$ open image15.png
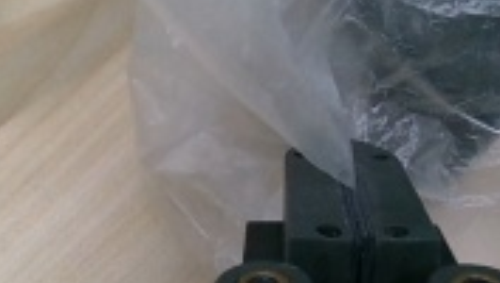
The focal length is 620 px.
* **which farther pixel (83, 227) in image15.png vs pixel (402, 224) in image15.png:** pixel (83, 227) in image15.png
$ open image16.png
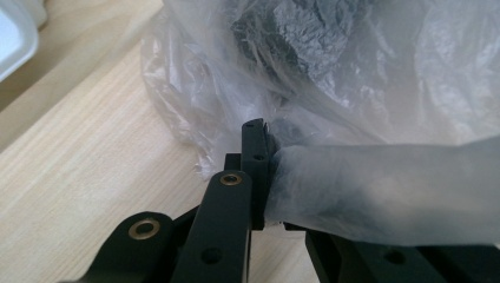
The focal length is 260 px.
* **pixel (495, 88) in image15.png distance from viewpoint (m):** 0.159
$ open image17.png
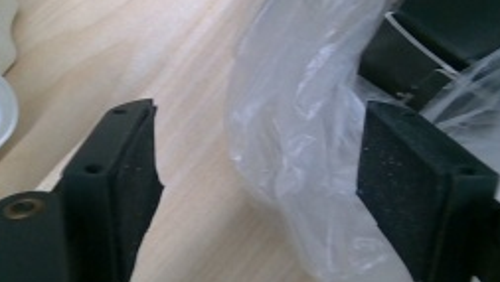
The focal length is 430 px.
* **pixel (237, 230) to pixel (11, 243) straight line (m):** 0.093
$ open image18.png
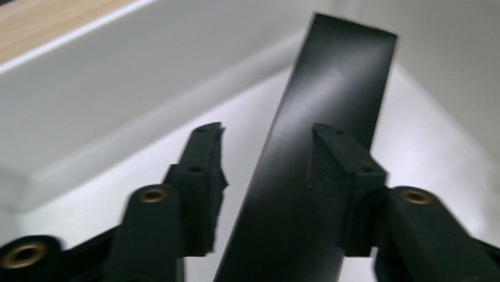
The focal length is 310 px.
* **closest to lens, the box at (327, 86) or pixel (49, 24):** box at (327, 86)
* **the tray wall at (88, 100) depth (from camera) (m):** 0.176
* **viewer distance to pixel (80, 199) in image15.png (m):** 0.158
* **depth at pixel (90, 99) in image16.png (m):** 0.137
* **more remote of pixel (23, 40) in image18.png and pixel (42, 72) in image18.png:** pixel (23, 40) in image18.png
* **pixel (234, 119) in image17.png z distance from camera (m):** 0.155
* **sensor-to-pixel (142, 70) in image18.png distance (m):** 0.182
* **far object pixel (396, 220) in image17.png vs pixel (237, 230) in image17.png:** pixel (237, 230) in image17.png
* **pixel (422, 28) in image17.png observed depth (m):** 0.130
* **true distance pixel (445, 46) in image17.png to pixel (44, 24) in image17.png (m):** 0.144
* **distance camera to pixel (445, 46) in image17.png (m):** 0.129
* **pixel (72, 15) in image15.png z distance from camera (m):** 0.180
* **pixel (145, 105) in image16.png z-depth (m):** 0.138
